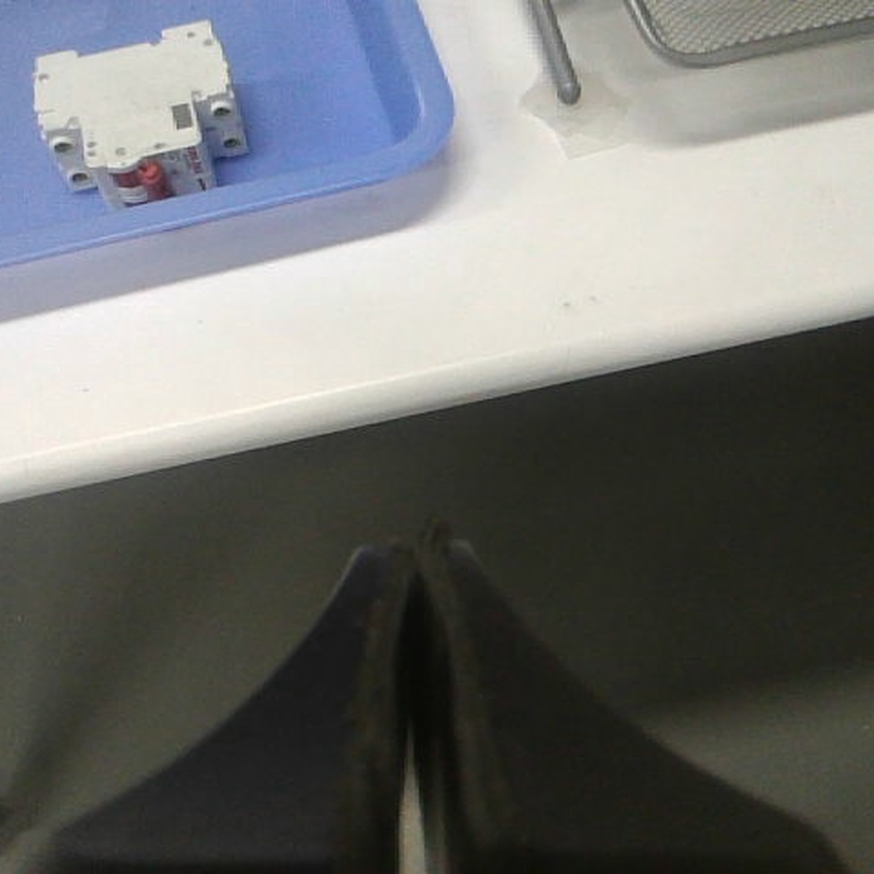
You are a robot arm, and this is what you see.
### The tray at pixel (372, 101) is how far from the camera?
Approx. 0.399 m

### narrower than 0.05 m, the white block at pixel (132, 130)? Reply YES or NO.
NO

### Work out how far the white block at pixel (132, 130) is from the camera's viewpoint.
Approx. 0.349 m

